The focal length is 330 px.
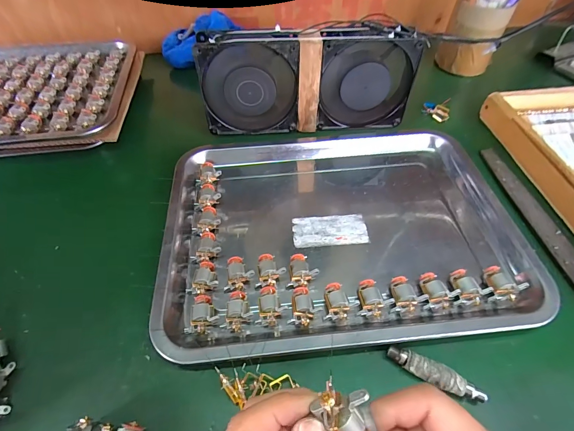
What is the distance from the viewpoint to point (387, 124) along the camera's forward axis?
45.8cm

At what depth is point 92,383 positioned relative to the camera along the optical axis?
0.257 meters

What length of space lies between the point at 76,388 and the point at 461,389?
0.292m

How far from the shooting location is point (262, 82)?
1.312ft

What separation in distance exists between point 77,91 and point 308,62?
0.328 meters

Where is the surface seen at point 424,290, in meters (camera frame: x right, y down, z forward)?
(0.124, 0.068, 0.294)

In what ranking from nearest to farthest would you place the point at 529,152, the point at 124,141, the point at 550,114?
the point at 529,152 → the point at 550,114 → the point at 124,141

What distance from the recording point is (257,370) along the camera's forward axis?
0.248 meters

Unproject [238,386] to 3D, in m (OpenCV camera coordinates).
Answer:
(-0.036, 0.125, 0.239)

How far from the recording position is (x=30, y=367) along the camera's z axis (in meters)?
0.265

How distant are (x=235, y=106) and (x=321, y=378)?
1.059ft

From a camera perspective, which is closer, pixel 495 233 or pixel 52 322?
pixel 52 322

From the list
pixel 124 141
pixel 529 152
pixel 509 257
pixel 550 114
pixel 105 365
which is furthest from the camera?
pixel 124 141

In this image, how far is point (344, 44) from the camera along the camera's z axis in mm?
374

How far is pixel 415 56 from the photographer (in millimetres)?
386

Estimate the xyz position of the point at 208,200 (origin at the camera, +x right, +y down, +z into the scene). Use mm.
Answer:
(-88, -17, 362)

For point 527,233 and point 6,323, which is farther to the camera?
point 527,233

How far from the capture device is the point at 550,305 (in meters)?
0.275

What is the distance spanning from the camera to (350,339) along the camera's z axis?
0.855 feet

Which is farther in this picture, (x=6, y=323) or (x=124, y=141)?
(x=124, y=141)

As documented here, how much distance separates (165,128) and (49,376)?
1.300 ft

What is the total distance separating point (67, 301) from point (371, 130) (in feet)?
1.368
